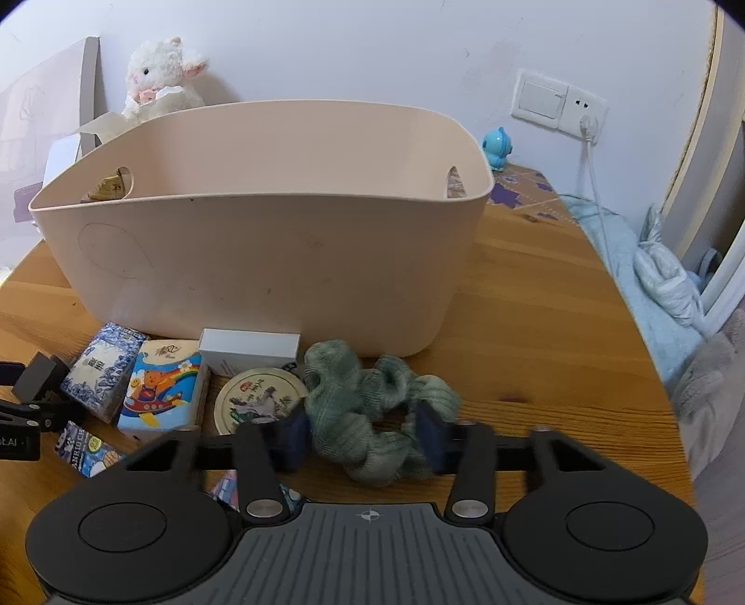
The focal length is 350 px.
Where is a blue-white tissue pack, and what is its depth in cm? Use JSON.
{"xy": [104, 367], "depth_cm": 17.2}
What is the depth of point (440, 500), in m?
0.163
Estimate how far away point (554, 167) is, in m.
0.517
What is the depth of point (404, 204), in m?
0.125
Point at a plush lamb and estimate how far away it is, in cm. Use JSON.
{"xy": [160, 79], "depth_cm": 35.1}
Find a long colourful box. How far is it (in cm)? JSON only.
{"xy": [88, 449], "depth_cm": 13.4}
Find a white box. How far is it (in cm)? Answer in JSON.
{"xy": [249, 349], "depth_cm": 18.2}
